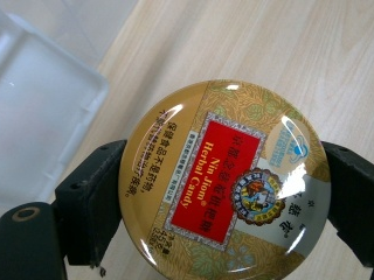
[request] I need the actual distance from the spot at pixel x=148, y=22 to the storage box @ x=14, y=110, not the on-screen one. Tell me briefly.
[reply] About 12.3 cm.
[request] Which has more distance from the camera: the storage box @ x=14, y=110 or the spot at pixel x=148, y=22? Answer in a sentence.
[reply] The spot at pixel x=148, y=22 is more distant.
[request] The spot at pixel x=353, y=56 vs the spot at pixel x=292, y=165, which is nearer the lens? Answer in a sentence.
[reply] The spot at pixel x=292, y=165 is in front.
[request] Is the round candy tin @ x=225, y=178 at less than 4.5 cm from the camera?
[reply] no
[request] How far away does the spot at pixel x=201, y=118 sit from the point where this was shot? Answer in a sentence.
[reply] It's 7.9 cm away.
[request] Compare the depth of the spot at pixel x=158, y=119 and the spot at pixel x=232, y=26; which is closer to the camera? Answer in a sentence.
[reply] The spot at pixel x=158, y=119 is nearer.
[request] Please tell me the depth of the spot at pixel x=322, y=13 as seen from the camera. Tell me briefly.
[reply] Around 19.6 cm.
